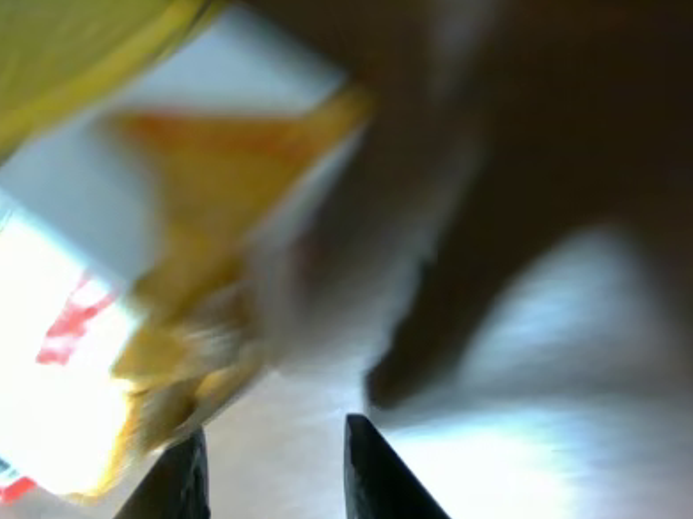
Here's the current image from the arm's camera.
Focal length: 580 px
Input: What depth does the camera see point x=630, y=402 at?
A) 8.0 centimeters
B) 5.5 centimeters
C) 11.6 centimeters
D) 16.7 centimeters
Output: A
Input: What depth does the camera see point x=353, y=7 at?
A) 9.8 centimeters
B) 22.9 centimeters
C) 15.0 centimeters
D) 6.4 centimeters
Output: D
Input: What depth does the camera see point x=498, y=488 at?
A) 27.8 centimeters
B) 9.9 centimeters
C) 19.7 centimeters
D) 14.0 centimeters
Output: B
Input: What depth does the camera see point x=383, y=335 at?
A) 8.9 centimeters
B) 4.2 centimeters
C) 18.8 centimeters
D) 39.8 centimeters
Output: A
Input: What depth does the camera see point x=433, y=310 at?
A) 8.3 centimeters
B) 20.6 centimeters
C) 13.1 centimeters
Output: A
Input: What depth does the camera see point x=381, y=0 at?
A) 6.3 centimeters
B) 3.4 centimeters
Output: A
